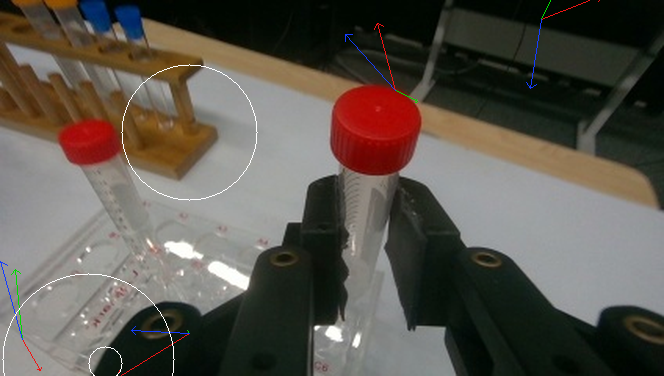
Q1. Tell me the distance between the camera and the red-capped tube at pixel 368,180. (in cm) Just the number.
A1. 7.5

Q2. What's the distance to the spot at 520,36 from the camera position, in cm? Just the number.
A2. 139.6

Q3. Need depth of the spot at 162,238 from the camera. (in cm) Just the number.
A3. 17.7

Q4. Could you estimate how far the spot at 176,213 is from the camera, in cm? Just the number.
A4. 18.8

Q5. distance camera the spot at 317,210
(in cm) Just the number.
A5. 8.4

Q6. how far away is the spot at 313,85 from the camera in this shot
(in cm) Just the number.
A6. 47.6

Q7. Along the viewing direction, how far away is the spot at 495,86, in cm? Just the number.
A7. 174.6

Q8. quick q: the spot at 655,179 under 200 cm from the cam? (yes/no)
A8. yes

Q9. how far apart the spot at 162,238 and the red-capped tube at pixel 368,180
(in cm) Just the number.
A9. 14.4

